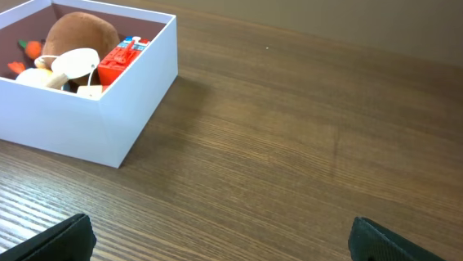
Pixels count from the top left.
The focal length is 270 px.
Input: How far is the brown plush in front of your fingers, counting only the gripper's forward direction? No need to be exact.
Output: 27 centimetres
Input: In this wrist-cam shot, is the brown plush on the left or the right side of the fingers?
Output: left
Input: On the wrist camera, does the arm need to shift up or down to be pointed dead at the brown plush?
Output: up
